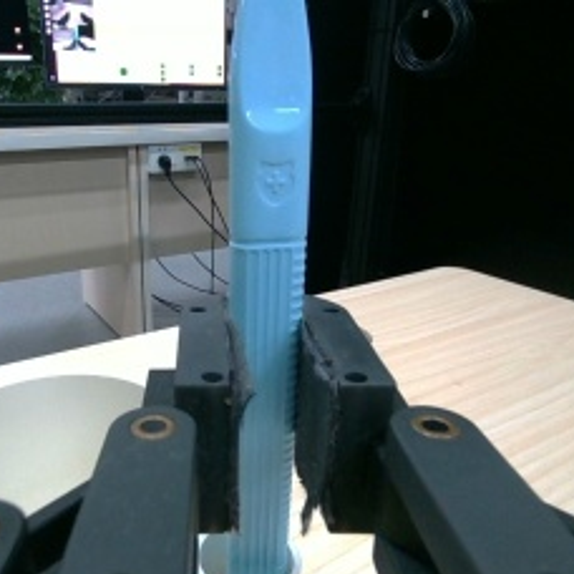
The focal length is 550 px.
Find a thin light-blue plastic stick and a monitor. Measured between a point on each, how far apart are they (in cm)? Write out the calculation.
Thin light-blue plastic stick: at (270, 106), depth ≈ 8.1 cm
Monitor: at (139, 44), depth ≈ 173.7 cm
Offset in the image plane ≈ 82.8 cm
Depth offset = 173.7 − 8.1 = 165.6 cm
Straight-line distance = √(offset in the image plane² + depth offset²) = √(82.8² + 165.6²) = 185.1 cm
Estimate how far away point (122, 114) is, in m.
1.050
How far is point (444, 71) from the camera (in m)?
1.142
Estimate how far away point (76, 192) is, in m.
1.542
